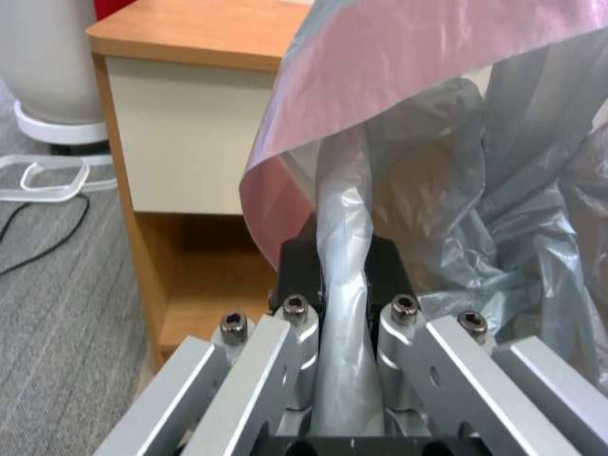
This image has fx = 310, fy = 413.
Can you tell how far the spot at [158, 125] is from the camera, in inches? roughly 13.9 inches
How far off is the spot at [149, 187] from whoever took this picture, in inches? roughly 15.2 inches
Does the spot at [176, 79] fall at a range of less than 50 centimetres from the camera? yes
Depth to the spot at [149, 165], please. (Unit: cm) roughly 37.3 centimetres
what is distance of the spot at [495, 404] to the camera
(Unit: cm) roughly 6.1 centimetres
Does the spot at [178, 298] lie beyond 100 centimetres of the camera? no
